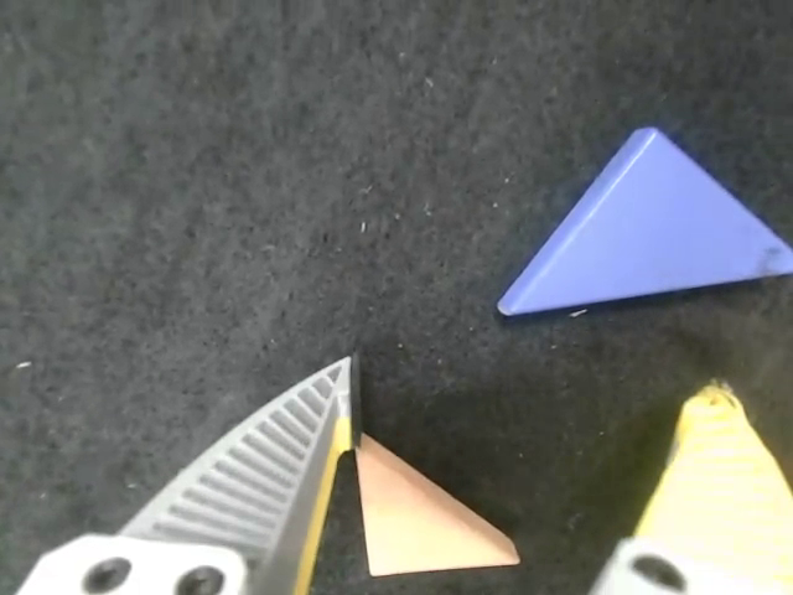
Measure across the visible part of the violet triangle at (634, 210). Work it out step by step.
Actual size ≈ 3.0 cm
Endpoints: (624, 142), (647, 294)
Size in pixels = √((647 - 624)² + (294 - 142)²) = 154 px
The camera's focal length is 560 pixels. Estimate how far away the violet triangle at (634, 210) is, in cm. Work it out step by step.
Distance from the camera = focal length · actual size / size in pixels = 560 · 3.0 / 154 = 10.9 cm
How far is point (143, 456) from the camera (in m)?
0.12
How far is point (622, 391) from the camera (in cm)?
12.6
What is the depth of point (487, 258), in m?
0.12
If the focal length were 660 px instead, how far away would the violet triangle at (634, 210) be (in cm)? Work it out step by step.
Distance from the camera = focal length · actual size / size in pixels = 660 · 3.0 / 154 = 12.9 cm
